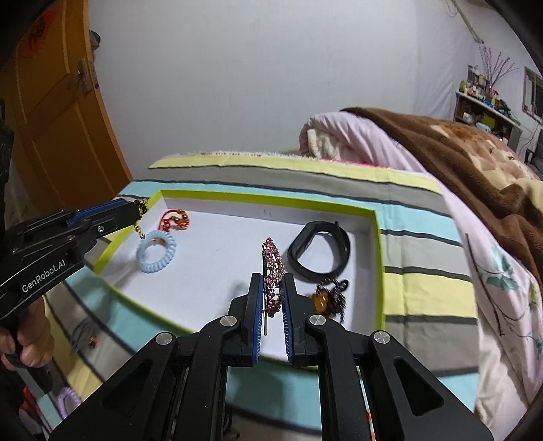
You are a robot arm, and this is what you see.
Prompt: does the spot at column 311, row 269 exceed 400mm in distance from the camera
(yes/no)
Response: No.

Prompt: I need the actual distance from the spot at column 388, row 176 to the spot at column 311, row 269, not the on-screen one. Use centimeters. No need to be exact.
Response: Straight-line distance, the spot at column 388, row 176 to the spot at column 311, row 269: 21cm.

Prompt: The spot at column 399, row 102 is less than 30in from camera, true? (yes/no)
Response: No.

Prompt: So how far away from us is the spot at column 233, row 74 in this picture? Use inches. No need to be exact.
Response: In this image, the depth of the spot at column 233, row 74 is roughly 36in.

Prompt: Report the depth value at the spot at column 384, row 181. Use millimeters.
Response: The spot at column 384, row 181 lies at roughly 274mm from the camera.

